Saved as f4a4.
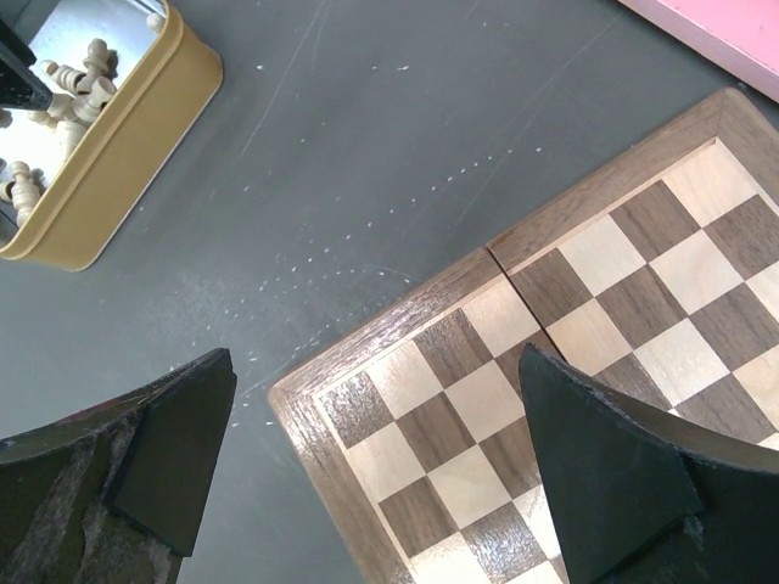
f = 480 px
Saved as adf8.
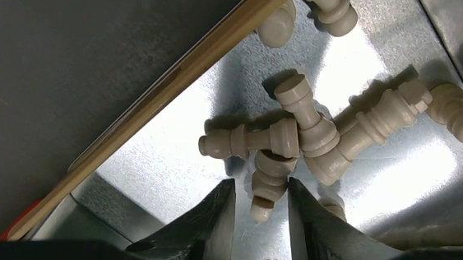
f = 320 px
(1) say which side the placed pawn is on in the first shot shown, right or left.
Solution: Left.
